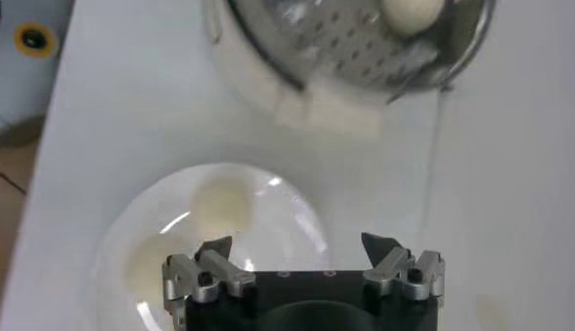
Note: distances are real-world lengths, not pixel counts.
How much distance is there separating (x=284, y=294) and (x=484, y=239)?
43.8cm

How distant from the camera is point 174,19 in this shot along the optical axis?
1.371 ft

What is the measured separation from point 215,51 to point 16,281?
0.360 meters

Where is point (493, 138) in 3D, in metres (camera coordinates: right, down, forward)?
(0.319, -0.041, 0.494)

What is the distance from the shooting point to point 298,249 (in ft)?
1.531

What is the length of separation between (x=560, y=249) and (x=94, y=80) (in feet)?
1.979

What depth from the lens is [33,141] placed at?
93.9cm

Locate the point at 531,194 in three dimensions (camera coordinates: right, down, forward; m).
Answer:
(0.330, 0.039, 0.429)

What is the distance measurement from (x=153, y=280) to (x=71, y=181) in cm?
15.4

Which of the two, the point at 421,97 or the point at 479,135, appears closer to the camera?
the point at 479,135

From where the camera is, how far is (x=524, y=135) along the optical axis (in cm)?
45.5

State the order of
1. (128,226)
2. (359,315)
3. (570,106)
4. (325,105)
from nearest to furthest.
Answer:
(359,315), (325,105), (128,226), (570,106)

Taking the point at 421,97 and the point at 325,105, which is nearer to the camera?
the point at 325,105

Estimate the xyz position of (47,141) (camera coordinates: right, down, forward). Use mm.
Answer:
(-277, -27, 362)

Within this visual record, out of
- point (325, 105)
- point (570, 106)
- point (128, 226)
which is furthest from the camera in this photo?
point (570, 106)

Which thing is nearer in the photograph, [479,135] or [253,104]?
[253,104]

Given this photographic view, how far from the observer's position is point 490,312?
0.441 metres

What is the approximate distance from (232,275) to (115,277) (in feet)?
0.965

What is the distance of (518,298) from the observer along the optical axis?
0.414 metres

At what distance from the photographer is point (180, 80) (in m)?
0.419

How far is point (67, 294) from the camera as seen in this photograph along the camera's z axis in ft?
1.198

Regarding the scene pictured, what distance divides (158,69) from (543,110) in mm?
526

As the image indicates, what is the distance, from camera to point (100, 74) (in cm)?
38.4
